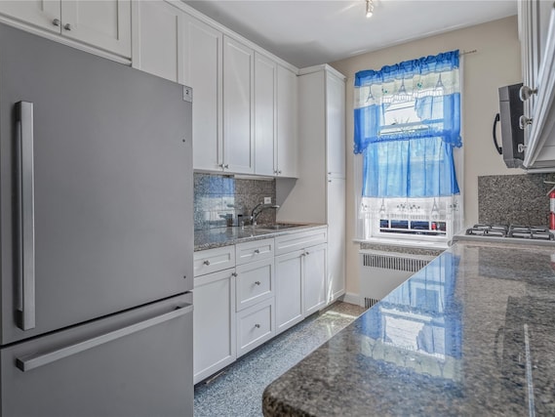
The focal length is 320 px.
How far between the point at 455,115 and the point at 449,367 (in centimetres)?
300

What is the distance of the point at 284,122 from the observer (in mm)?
3158

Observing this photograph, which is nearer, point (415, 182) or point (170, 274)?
point (170, 274)

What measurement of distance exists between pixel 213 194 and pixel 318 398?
97.6 inches

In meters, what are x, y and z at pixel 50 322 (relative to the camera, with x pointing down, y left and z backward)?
(0.39, 0.78, -1.08)

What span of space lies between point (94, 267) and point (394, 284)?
2719 millimetres

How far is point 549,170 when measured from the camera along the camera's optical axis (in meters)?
2.20

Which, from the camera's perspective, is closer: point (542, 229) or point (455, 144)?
point (542, 229)

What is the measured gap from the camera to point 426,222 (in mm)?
3230

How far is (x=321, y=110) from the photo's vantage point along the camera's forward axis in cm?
323

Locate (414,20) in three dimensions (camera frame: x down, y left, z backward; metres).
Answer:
(-1.62, -1.17, -2.77)

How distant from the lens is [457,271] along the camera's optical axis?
1.13 metres

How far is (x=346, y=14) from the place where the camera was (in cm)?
262

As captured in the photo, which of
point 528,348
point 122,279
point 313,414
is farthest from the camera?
point 122,279

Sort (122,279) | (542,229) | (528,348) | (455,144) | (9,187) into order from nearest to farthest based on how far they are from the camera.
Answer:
(528,348) < (9,187) < (122,279) < (542,229) < (455,144)

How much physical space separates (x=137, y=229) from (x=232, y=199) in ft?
5.37

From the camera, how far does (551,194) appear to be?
236 centimetres

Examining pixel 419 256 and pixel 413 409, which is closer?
pixel 413 409

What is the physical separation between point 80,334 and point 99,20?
1532 millimetres

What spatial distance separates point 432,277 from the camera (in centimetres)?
104

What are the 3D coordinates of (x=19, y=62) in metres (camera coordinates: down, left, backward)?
(-0.48, 0.85, -1.04)

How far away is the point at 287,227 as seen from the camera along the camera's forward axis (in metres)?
3.14

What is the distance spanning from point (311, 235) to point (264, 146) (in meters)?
0.93
